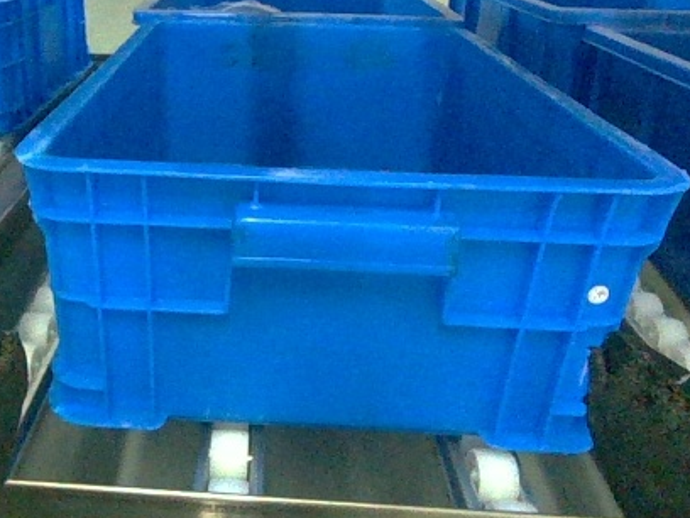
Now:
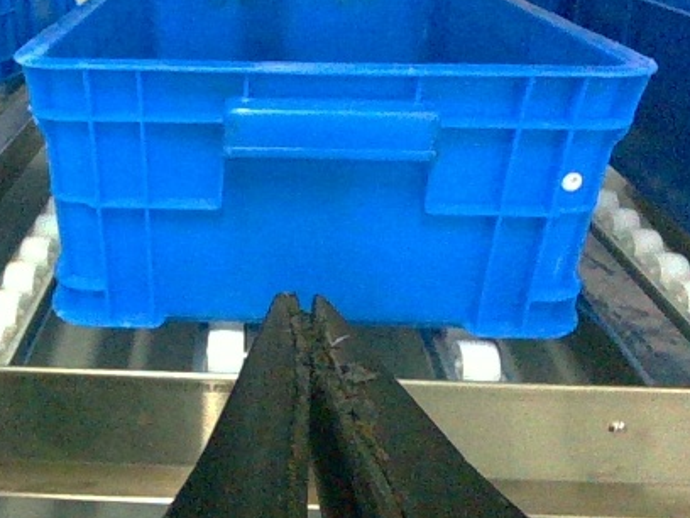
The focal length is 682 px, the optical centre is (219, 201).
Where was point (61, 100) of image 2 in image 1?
[63, 200]
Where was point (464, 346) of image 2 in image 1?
[481, 456]
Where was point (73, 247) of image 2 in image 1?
[72, 345]
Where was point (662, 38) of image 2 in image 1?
[685, 117]
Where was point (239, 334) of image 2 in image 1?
[243, 435]
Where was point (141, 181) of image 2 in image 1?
[144, 284]
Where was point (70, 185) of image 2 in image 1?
[70, 284]
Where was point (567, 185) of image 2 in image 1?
[593, 298]
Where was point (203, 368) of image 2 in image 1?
[206, 474]
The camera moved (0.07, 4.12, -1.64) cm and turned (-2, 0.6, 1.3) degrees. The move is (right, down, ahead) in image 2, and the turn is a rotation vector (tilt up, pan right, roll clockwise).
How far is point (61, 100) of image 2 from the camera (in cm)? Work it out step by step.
Match in image 1: (63, 200)
Lens distortion: small
Without the rotation = (63, 200) rotated by (2, -0.6, -1.3) degrees = (55, 180)
Disparity in y = 180 - 100 = 80 px
Pixels from centre = 180 - 201 = -21 px
Depth = (focal length × move down - pixels from centre × move ahead) / disparity = (682 × 4.12 - (-21) × (-1.64)) / 80 = (2809.84 - 34.44) / 80 = 2775.4 / 80 = 34.7 cm
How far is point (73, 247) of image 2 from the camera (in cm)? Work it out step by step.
Match in image 1: (72, 345)
Lens distortion: small
Without the rotation = (72, 345) rotated by (2, -0.6, -1.3) degrees = (69, 324)
Disparity in y = 324 - 247 = 77 px
Pixels from centre = 324 - 201 = 123 px
Depth = (focal length × move down - pixels from centre × move ahead) / disparity = (682 × 4.12 - 123 × (-1.64)) / 77 = (2809.84 - (-201.72)) / 77 = 3011.56 / 77 = 39.1 cm
